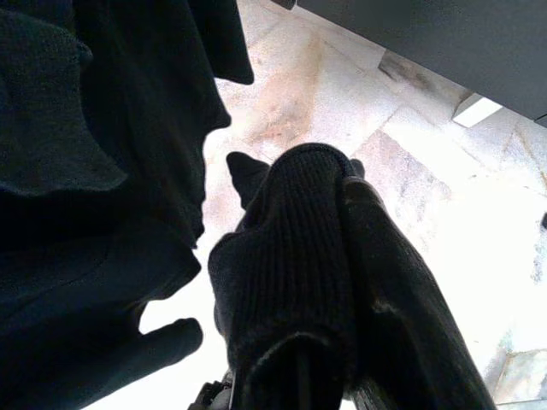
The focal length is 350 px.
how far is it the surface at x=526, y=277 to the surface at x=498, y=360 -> Somewhere around 16.9 centimetres.
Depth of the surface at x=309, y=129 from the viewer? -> 69.9 centimetres, roughly.
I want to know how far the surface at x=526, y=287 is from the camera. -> 67.2 centimetres, roughly.
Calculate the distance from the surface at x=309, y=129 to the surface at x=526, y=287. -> That's roughly 52.3 centimetres.
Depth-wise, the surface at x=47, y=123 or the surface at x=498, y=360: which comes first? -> The surface at x=47, y=123 sits closer.
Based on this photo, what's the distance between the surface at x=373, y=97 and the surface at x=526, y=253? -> Somewhere around 43.2 centimetres.
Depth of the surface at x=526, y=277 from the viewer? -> 67.5 centimetres or so.
